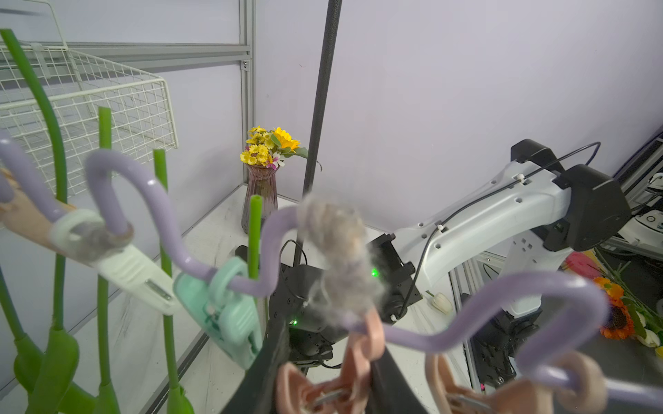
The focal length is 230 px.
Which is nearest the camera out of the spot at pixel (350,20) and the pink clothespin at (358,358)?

pink clothespin at (358,358)

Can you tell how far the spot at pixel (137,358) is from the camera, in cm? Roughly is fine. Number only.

39

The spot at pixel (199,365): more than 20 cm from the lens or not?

Yes.

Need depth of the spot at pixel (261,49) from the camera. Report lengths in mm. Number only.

654

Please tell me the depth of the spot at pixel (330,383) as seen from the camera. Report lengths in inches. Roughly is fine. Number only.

3

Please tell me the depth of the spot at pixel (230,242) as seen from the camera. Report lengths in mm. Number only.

615

